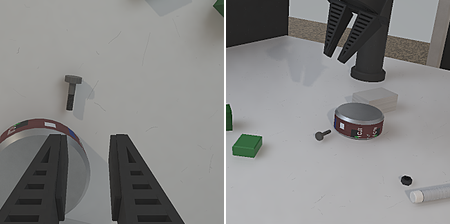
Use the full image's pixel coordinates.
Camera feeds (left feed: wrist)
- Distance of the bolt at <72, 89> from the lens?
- The bolt at <72, 89> appears at a camera distance of 23.3 cm.
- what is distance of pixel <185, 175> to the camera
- The distance between the lens and pixel <185, 175> is 29.8 cm.
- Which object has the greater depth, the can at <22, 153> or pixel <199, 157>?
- Between the can at <22, 153> and pixel <199, 157>, the object deeper in the scene is pixel <199, 157>.
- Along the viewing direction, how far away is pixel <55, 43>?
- From the lens, pixel <55, 43> is about 22.9 cm away.
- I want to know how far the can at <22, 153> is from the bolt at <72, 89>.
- The straight-line distance between the can at <22, 153> and the bolt at <72, 89> is 6.6 cm.
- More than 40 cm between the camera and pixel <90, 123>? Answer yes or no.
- no
